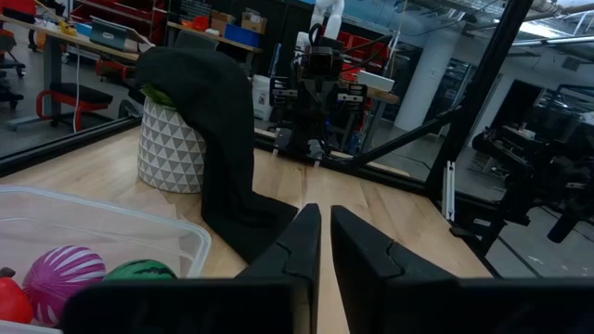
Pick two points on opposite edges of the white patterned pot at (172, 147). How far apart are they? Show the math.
Real size ≈ 12.6 cm
Edge pixels: (167, 191), (175, 109)
Apparent size = sqrt((175 - 167)^2 + (191 - 109)^2) = 82 px
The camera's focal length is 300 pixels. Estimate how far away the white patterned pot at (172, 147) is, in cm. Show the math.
Depth = focal length * real size / apparent size = 300 * 12.6 / 82 = 46.1 cm
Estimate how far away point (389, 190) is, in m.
0.762
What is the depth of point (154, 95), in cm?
41.4
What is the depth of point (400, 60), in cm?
494.4
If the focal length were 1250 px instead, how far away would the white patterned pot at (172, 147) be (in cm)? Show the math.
Depth = focal length * real size / apparent size = 1250 * 12.6 / 82 = 192.1 cm
